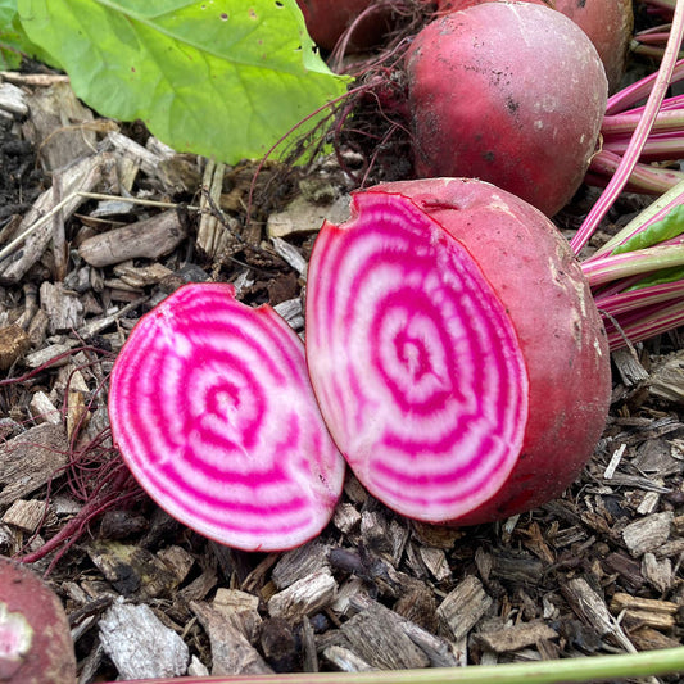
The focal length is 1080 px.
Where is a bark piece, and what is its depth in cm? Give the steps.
Location: (135, 240)
Edge pixels: (81, 256), (182, 227)
Size in the image = sqrt((182 - 81)^2 + (256 - 227)^2) = 105 px
True size: about 3.1 cm
Depth = focal length * true size / size in the image = 1080 * 3.1 / 105 = 31.9 cm
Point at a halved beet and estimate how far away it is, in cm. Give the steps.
Location: (456, 350)
Edge pixels: (394, 184), (515, 512)
Size in the image = sqrt((515 - 394)^2 + (512 - 184)^2) = 350 px
True size: about 7.9 cm
Depth = focal length * true size / size in the image = 1080 * 7.9 / 350 = 24.4 cm
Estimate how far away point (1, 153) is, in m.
0.330
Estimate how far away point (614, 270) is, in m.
0.271
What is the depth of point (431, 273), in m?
0.243
